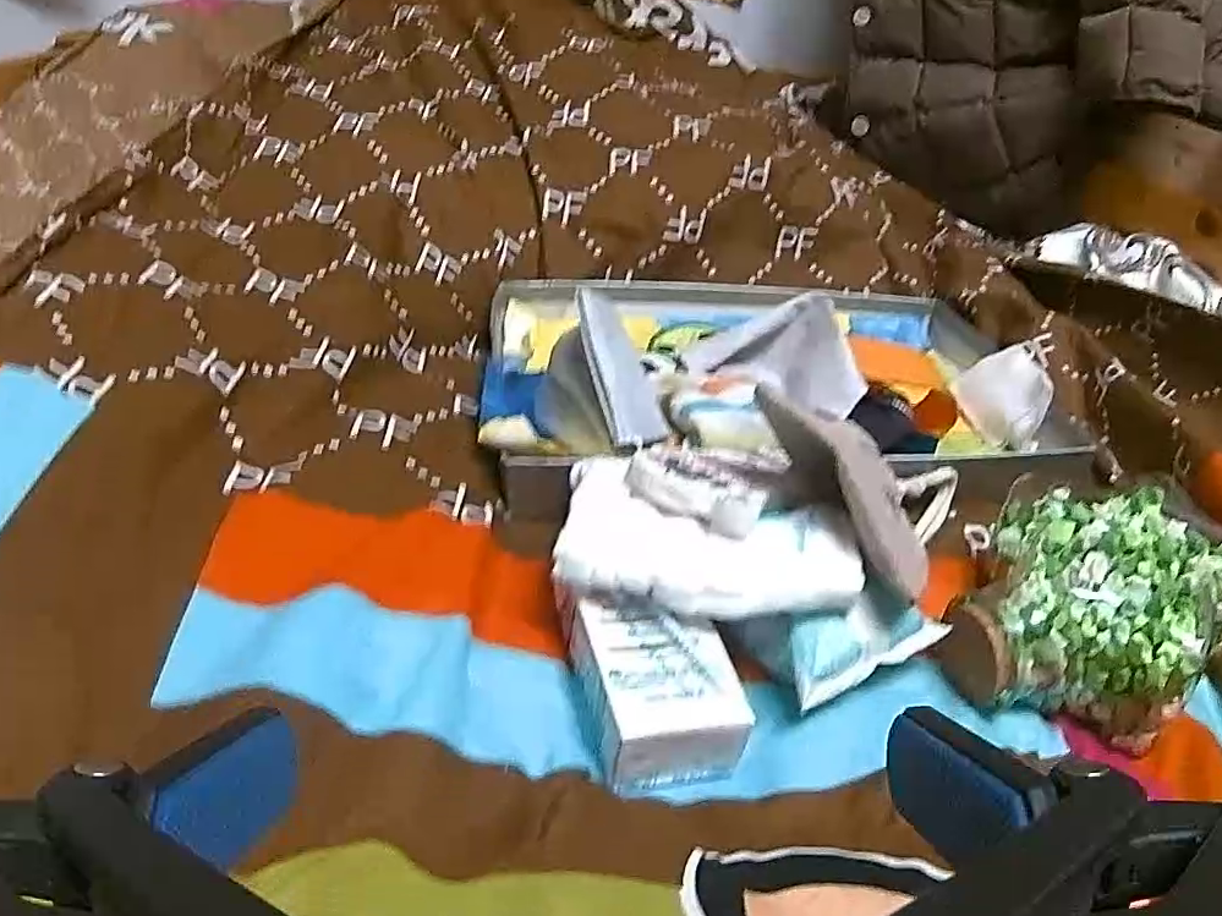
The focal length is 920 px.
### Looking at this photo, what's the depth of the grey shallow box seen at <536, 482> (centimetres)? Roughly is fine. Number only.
47

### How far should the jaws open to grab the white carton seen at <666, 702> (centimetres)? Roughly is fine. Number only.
6

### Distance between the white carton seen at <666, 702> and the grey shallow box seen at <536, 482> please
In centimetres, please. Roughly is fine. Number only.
17

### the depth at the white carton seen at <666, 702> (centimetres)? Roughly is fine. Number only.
33

